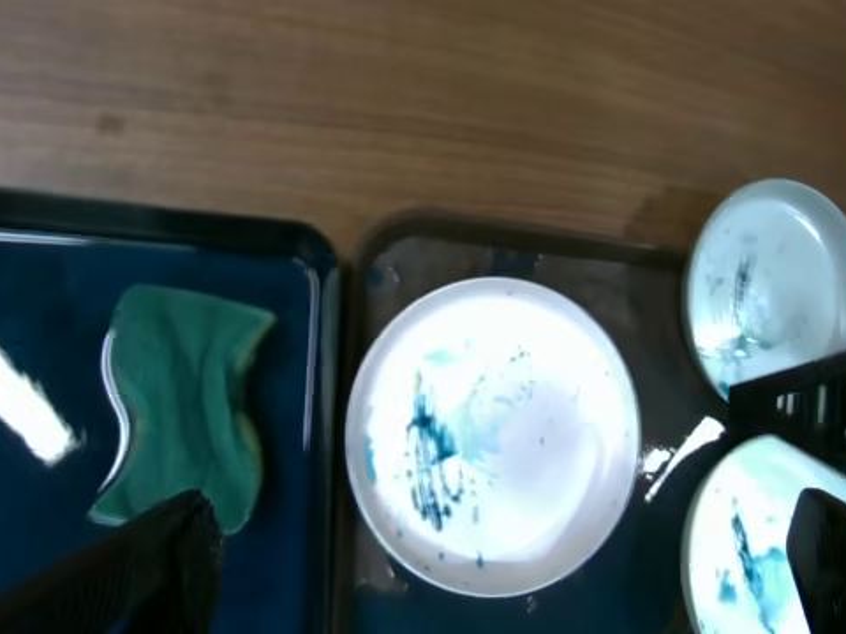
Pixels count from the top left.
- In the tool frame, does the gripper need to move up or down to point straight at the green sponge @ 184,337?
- Down
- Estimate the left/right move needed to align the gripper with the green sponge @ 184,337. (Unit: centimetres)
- 15.3 centimetres left
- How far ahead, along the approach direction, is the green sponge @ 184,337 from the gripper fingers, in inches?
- 6.7 inches
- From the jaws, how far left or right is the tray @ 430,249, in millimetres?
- 47 millimetres left
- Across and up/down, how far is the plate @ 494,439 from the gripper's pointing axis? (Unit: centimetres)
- 0.7 centimetres left, then 15.1 centimetres down
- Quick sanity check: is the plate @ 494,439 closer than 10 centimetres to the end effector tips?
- Nope
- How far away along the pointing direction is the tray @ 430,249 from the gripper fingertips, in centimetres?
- 27.2 centimetres
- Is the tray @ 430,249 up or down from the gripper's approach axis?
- Down
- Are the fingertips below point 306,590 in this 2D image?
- Nope
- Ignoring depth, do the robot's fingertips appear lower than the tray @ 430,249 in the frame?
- Yep
